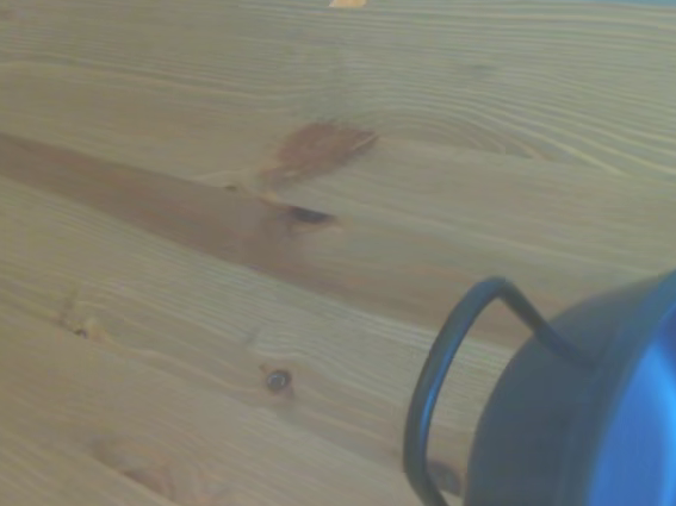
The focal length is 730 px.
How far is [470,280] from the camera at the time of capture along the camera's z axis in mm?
297

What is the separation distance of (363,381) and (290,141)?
13.5cm

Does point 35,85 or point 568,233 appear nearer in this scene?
point 568,233

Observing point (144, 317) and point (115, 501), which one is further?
point (144, 317)

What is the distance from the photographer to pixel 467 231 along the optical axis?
0.307 metres

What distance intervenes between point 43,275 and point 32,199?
2.16 inches

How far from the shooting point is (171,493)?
303mm

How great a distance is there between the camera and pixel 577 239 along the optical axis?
288mm

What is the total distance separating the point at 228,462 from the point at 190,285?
0.295ft

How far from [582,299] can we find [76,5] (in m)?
0.385

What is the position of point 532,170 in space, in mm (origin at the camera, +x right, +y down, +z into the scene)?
(82, -35, 309)

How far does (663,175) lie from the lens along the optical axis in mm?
287

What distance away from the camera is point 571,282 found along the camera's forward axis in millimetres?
280

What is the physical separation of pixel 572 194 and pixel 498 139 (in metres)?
0.044

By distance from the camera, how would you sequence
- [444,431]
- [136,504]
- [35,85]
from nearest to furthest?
[444,431], [136,504], [35,85]

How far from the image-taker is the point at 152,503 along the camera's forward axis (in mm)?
305

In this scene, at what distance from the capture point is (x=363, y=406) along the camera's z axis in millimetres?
289

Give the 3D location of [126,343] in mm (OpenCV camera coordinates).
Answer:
(-99, 43, 348)

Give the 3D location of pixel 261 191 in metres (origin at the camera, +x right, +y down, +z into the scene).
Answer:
(-0.037, -0.030, 0.360)

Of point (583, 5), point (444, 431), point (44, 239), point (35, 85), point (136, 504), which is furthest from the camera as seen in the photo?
point (35, 85)

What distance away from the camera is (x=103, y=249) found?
381mm

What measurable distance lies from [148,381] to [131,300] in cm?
4.6

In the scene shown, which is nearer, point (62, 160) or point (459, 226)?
point (459, 226)
